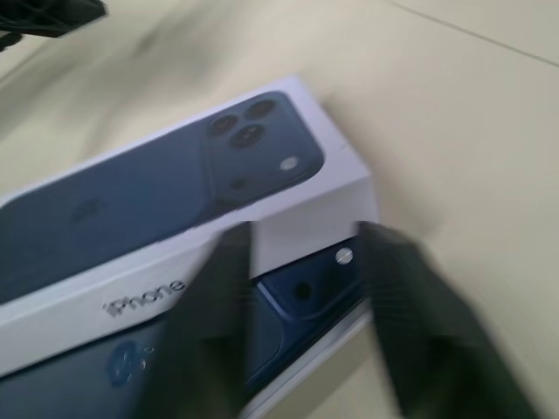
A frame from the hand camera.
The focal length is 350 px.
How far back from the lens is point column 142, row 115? It's roughly 23.0 centimeters from the lens.
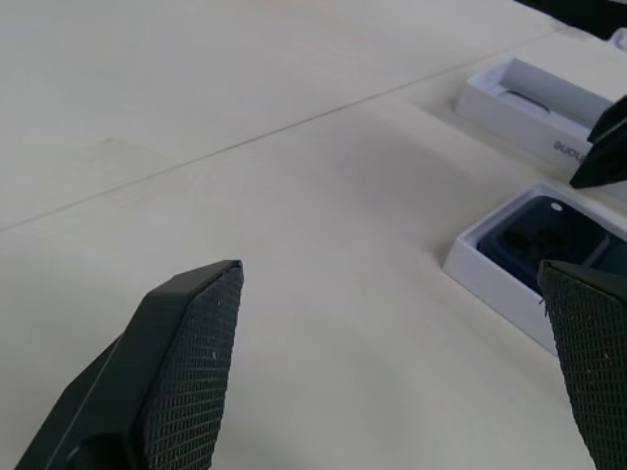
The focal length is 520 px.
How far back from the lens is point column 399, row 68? It's roughly 39.8 centimeters from the lens.
